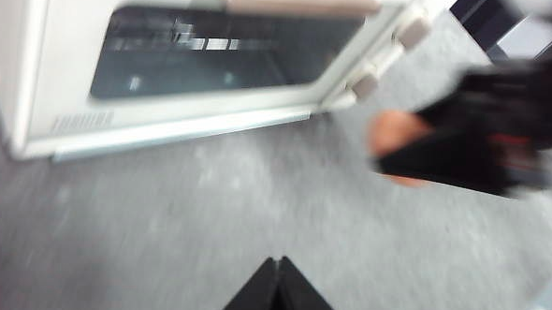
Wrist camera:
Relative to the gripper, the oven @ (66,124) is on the left.
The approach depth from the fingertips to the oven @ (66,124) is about 17.1 cm.
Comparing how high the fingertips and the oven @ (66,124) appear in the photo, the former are lower.
